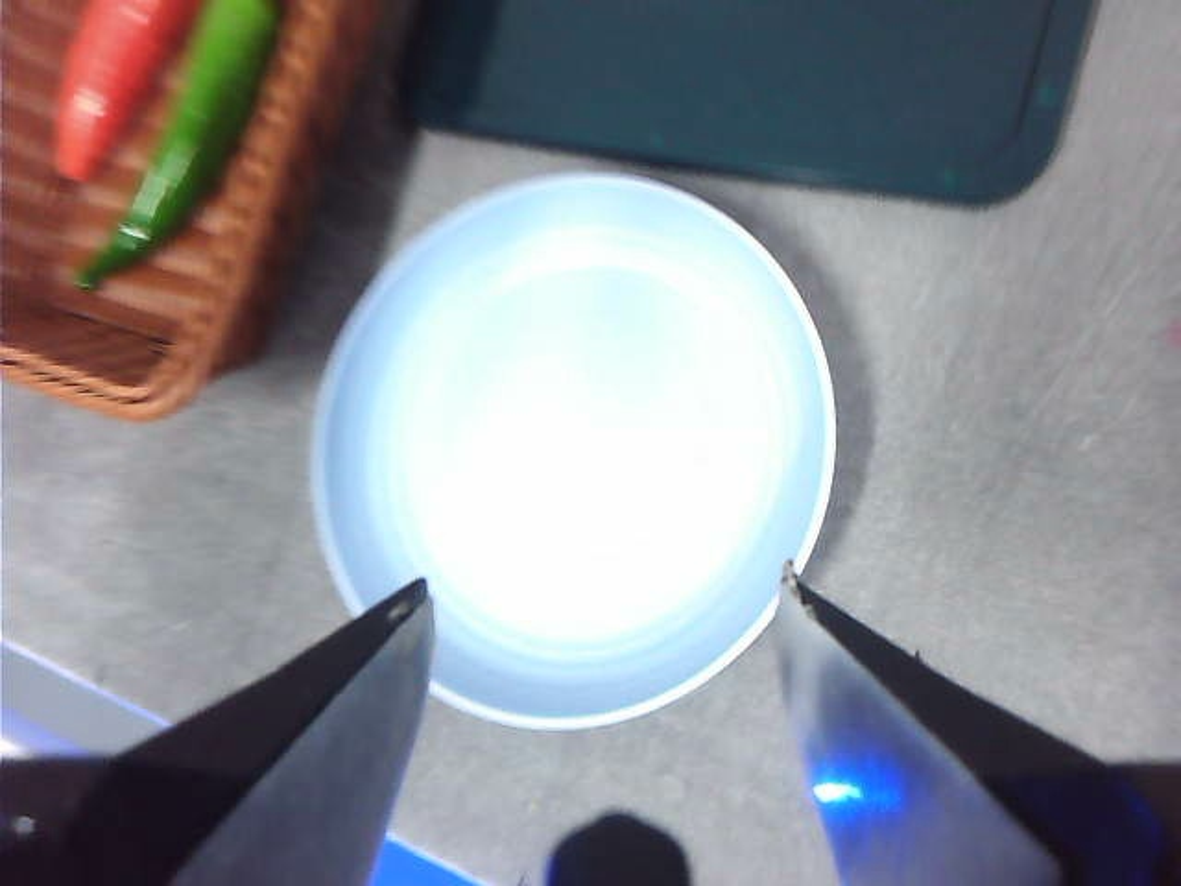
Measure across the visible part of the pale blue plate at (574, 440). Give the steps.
True size: about 19.6 cm
Edges: (393, 260), (759, 635)
Size in pixels = sqrt((759 - 393)^2 + (635 - 260)^2) = 524 px
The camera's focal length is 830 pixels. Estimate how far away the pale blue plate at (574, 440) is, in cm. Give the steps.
Distance = focal length * true size / size in pixels = 830 * 19.6 / 524 = 31.0 cm
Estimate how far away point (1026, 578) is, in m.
0.267
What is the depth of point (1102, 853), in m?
0.060
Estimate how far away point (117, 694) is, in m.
0.372
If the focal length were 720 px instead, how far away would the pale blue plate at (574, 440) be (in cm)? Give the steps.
Distance = focal length * true size / size in pixels = 720 * 19.6 / 524 = 26.9 cm
